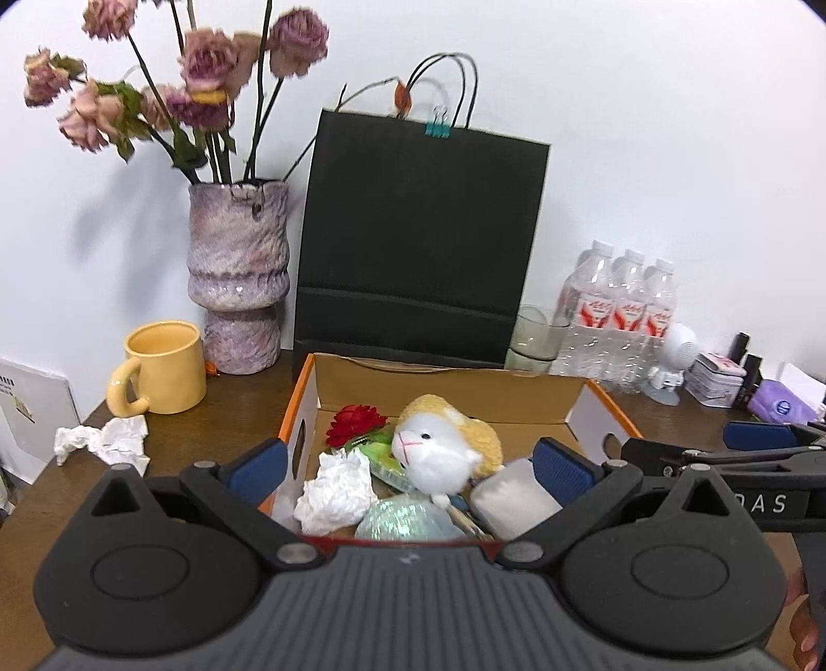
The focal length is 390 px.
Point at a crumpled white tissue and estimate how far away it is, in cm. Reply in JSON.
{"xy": [338, 490], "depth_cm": 26.8}
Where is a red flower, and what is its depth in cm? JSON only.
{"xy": [356, 421], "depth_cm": 34.4}
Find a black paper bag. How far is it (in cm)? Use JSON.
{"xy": [418, 242], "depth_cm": 40.6}
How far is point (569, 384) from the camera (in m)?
0.43
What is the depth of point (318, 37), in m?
0.26
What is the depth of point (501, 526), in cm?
26.6
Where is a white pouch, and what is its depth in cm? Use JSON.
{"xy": [513, 498], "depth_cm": 27.9}
